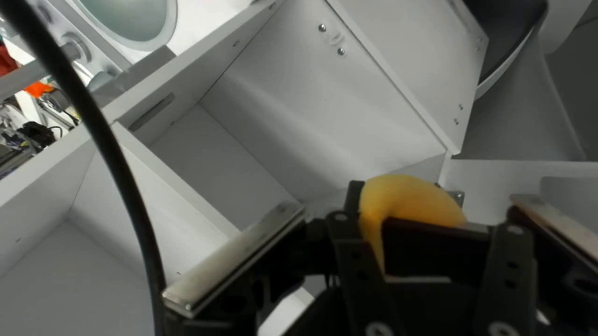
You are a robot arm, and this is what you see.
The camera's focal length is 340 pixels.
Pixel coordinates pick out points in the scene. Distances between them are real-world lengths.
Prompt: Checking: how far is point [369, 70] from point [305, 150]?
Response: 0.161 m.

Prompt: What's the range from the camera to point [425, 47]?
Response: 0.418 m.

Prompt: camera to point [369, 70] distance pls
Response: 0.370 m.

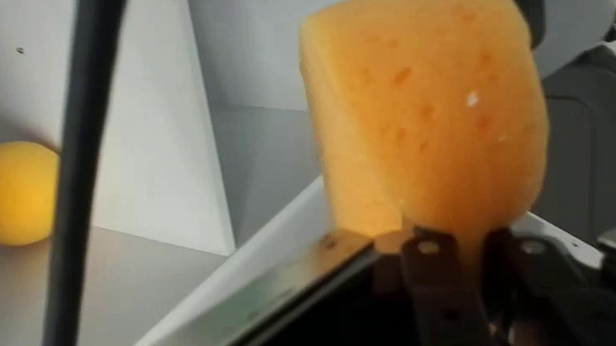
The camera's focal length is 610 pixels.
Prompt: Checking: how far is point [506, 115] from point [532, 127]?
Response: 0.008 m.

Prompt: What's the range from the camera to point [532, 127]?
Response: 0.137 m.

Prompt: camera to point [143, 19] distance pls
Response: 0.338 m.

